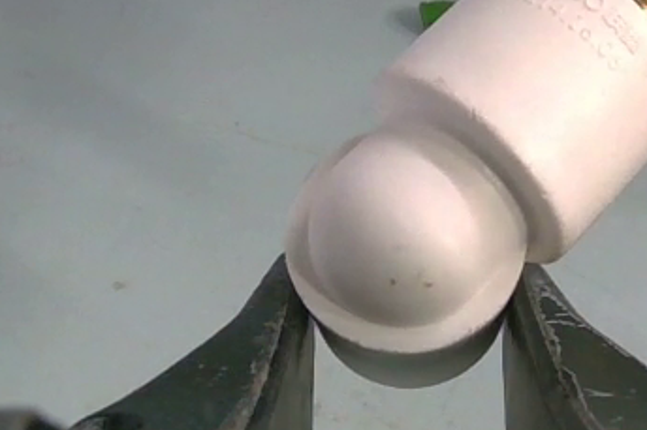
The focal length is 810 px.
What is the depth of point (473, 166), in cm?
10.4
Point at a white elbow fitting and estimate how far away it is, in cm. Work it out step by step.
Location: (529, 96)
Edges: (378, 83), (569, 247)
Apparent size = sqrt((569 - 378)^2 + (247 - 83)^2) = 252 px
Real size: about 3.4 cm
Depth = focal length * real size / apparent size = 810 * 3.4 / 252 = 10.9 cm
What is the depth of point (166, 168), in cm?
45.6
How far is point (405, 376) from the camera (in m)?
0.117
